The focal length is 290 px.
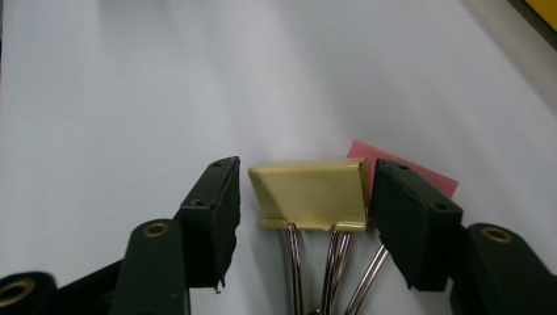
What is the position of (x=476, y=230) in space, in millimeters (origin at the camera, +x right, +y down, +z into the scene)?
(44, 16, 63)

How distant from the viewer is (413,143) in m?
0.135

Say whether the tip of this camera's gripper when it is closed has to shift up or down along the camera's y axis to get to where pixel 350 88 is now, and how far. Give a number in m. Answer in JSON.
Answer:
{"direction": "up", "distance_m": 0.042}

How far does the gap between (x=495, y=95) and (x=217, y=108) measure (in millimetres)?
142

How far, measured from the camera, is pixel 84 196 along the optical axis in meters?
0.130

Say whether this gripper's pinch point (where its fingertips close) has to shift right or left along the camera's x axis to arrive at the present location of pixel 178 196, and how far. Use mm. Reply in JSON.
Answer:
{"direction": "left", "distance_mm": 54}

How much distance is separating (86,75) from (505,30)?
0.774 feet

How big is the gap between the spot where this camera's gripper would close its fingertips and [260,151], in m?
0.030

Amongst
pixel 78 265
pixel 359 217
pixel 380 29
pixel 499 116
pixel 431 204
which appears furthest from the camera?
pixel 380 29

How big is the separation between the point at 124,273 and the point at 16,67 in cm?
17.8

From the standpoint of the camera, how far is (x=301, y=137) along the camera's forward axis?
0.138 m

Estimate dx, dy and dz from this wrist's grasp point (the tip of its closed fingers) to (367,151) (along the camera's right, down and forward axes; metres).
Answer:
(0.027, -0.009, 0.002)

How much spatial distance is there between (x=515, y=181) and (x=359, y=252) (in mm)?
83

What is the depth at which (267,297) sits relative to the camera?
111 mm

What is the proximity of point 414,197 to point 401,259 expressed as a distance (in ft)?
0.058

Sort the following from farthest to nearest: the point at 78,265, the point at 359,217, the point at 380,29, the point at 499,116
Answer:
1. the point at 380,29
2. the point at 499,116
3. the point at 78,265
4. the point at 359,217

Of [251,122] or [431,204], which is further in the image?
[251,122]

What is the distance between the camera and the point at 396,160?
0.123 metres

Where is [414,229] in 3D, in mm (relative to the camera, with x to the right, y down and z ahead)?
(33, 17, 68)

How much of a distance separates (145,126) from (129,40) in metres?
0.061

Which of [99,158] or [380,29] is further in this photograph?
[380,29]

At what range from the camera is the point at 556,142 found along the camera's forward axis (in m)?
0.133

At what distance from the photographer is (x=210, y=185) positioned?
7.6 cm

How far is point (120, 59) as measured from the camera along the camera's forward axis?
160mm

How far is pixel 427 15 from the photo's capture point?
0.167 m

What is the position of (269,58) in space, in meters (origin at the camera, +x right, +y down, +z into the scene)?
(-0.005, -0.055, 0.157)

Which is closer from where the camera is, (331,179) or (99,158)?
(331,179)
